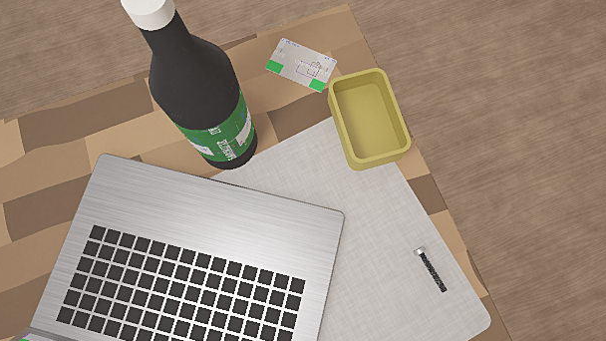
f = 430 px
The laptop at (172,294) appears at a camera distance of 50.6 centimeters.
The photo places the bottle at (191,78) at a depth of 34.4 centimeters.
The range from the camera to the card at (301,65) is 59.0 centimeters.
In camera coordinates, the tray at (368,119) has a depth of 56.5 centimeters.
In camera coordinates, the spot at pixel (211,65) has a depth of 35.4 centimeters.
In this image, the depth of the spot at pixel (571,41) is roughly 133.0 centimeters.
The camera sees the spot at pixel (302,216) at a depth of 52.6 centimeters.
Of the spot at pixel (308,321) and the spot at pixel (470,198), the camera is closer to the spot at pixel (308,321).
